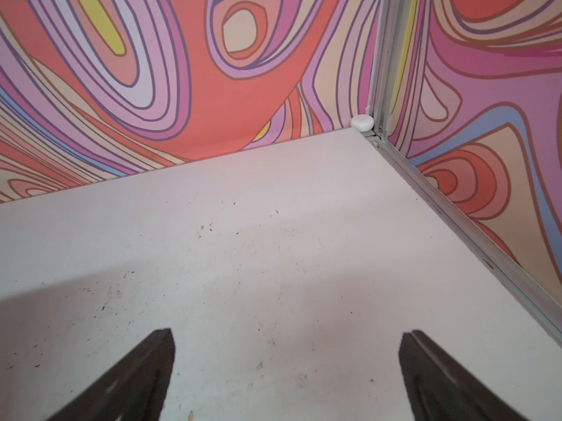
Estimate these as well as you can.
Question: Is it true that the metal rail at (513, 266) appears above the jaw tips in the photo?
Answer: yes

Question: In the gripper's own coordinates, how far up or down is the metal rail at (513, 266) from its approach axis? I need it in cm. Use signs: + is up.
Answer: -8.9

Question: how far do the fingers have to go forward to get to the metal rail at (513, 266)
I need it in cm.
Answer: 15.8

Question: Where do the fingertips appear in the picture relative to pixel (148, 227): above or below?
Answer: below

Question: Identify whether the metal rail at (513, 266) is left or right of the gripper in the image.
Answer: right

